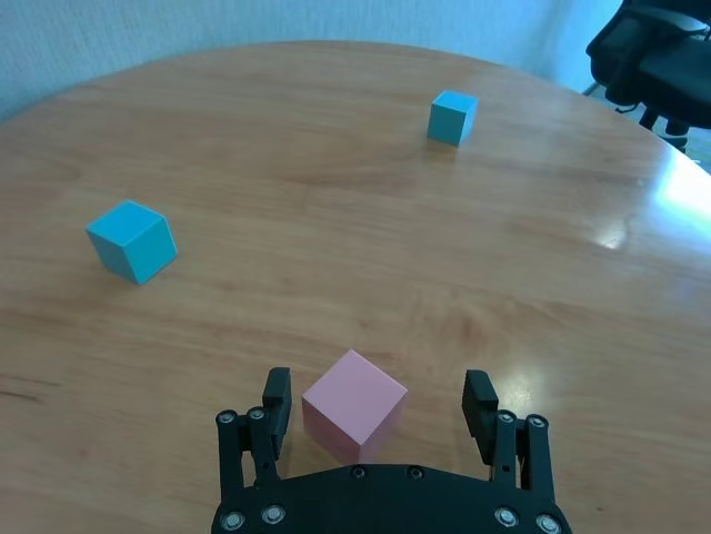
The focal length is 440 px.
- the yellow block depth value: no yellow block in view
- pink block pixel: (353, 405)
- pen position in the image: can't see any pen
